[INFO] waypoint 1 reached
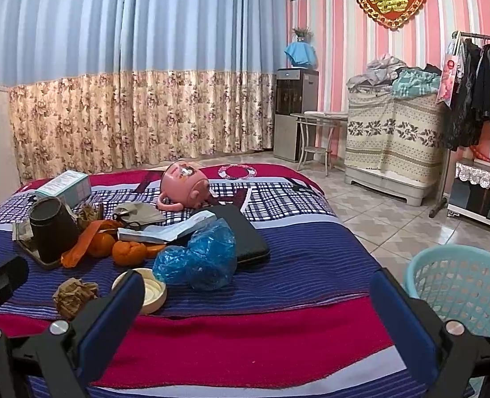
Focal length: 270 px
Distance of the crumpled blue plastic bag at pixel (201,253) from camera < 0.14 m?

No.

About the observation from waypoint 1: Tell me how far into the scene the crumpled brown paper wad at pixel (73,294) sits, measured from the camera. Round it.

0.22 m.

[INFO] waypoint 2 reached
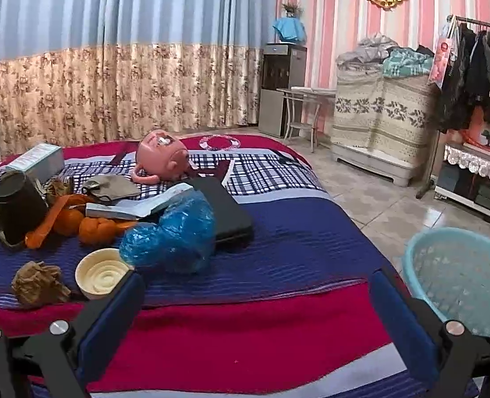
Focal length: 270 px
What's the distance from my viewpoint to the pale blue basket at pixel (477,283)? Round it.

0.31 m.

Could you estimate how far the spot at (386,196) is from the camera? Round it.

1.62 m.

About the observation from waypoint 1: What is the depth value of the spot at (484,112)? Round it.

1.11 m.

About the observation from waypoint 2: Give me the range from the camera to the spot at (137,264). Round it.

0.23 m.

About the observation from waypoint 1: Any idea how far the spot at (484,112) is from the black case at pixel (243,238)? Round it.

1.72 m.

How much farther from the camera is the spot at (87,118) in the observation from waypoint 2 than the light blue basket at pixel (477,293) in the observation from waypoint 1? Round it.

1.72 m.

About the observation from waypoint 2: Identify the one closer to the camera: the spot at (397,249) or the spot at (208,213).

The spot at (208,213).

